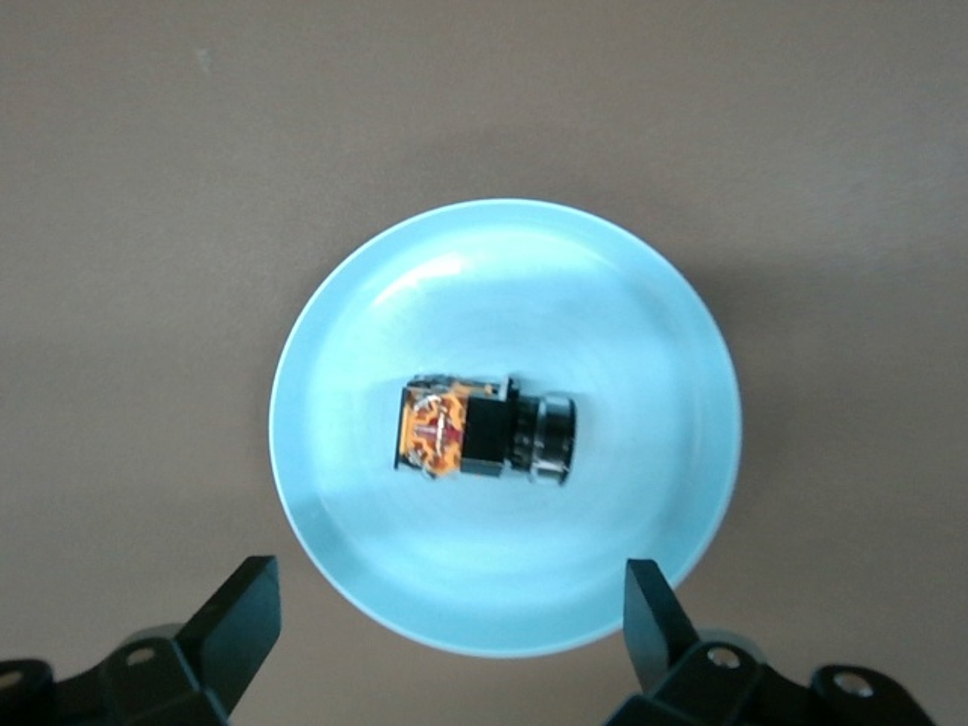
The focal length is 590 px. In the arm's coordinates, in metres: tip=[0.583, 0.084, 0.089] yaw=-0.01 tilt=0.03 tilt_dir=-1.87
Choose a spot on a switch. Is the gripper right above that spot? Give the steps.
Switch: pixel (484, 430)
Spot straight below the gripper: (466, 493)
Gap right in the image ≈ 0.009 m
Gap up in the image ≈ 0.033 m
Image right, in the arm's axes = (cos(yaw), sin(yaw)) = (cos(-0.01), sin(-0.01)) = (1.000, -0.010)
Image up, in the arm's axes = (-sin(yaw), cos(yaw)) = (0.010, 1.000)
Move = gap right × image right + gap up × image up = 0.009 × (1.000, -0.010) + 0.033 × (0.010, 1.000) = (0.009, 0.033) m
Goal = tip + move = (0.583, 0.084) + (0.009, 0.033) = (0.592, 0.117) m
Distance to move = √(0.009² + 0.033²) = 0.034 m
Lined up (within 0.02 m)? 0.034 ≥ 0.02, so no
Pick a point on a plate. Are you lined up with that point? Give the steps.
Plate: pixel (605, 289)
Spot straight below the gripper: (466, 493)
Gap right in the image ≈ 0.056 m
Gap up in the image ≈ 0.085 m
Image right, in the arm's axes = (cos(yaw), sin(yaw)) = (cos(-0.01), sin(-0.01)) = (1.000, -0.010)
Image up, in the arm's axes = (-sin(yaw), cos(yaw)) = (0.010, 1.000)
Move = gap right × image right + gap up × image up = 0.056 × (1.000, -0.010) + 0.085 × (0.010, 1.000) = (0.057, 0.084) m
Goal = tip + move = (0.583, 0.084) + (0.057, 0.084) = (0.640, 0.168) m
Distance to move = √(0.057² + 0.084²) = 0.102 m
Lined up (within 0.02 m)? 0.102 ≥ 0.02, so no
